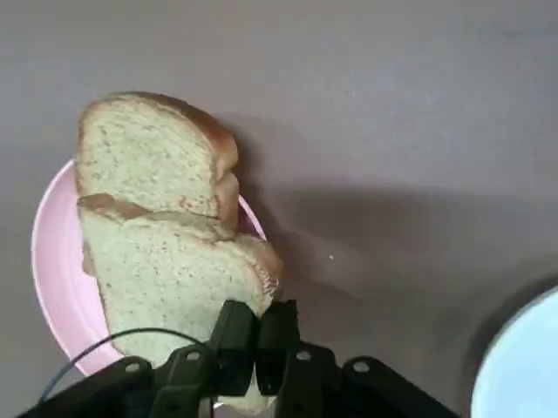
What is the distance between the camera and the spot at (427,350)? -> About 20.9 cm.
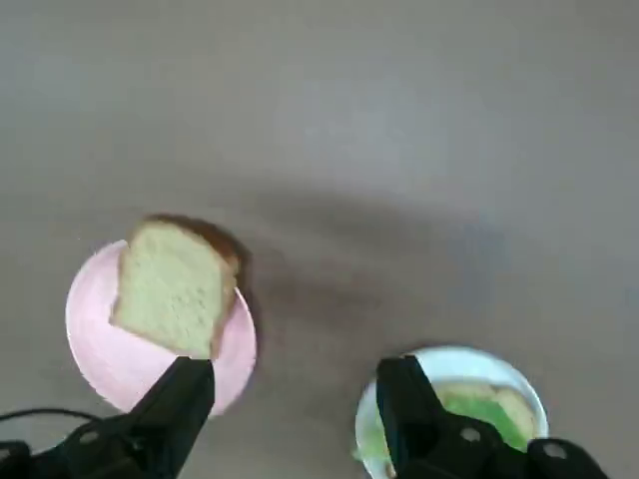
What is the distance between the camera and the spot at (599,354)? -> About 37.1 cm.
